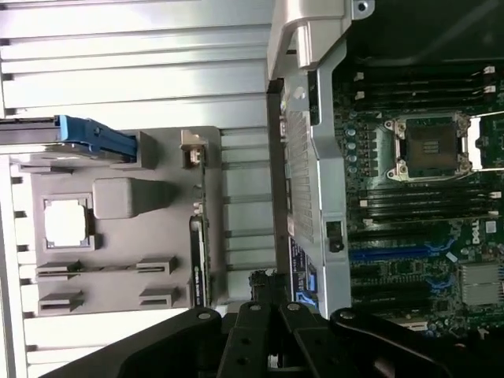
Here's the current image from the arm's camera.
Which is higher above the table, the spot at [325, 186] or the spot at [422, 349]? The spot at [422, 349]
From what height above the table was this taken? About 36.2 cm
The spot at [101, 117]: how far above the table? About 0.0 cm
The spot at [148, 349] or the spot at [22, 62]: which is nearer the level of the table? The spot at [22, 62]
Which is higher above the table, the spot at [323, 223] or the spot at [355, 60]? The spot at [323, 223]
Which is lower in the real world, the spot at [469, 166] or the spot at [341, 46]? The spot at [469, 166]
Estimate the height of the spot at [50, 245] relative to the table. About 1.7 cm
